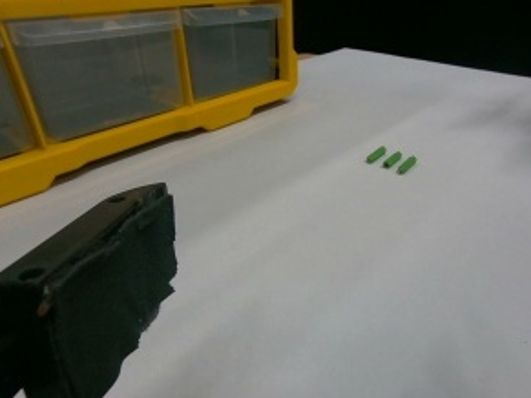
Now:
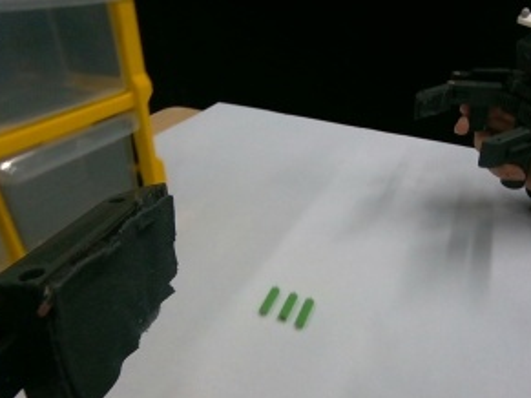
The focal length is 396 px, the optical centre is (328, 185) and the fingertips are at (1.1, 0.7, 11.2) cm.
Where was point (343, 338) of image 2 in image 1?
[440, 184]
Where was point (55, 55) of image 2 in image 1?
out of view
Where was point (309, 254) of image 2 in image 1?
[416, 135]
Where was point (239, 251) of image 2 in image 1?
[353, 128]
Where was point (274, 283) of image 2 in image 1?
[382, 145]
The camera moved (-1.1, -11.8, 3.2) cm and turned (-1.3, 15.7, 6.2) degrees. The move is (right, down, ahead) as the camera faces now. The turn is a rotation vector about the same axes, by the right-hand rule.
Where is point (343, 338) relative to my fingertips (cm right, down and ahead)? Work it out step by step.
Same point in image 1: (440, 184)
Lens distortion: small
Without the rotation = (440, 184) rotated by (1.3, -15.7, -6.2) degrees = (328, 169)
Disparity in y = 169 - 338 = -169 px
Pixels from centre = 169 - 185 = -16 px
Depth = (focal length * move down - pixels from centre * move ahead) / disparity = (396 * (-11.8) - (-16) * 3.2) / (-169) = (-4672.8 - (-51.2)) / (-169) = -4621.6 / (-169) = 27.3 cm
Right of the camera = (x - centre x) * depth / focal length = (343 - 328) * 27.3 / 396 = 1.0 cm
Down from the camera = (y - centre y) * depth / focal length = (338 - 185) * 27.3 / 396 = 10.5 cm
Offset = (right, down, depth) - fingertips = (1.0, 10.5, 27.3) - (1.1, 0.7, 11.2) = (-0.1, 9.8, 16.1) cm
Between the fingers? no
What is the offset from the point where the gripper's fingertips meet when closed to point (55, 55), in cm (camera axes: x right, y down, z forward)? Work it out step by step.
Same point in image 1: out of view, so can't triangulate
Depth by eye: about 26.0 cm
Right of the camera: about -18.1 cm
Down from the camera: about -8.6 cm
Offset = (right, down, depth) - fingertips = (-18.1, -8.6, 26.0) - (1.1, 0.7, 11.2) = (-19.2, -9.3, 14.8) cm
Between the fingers? no
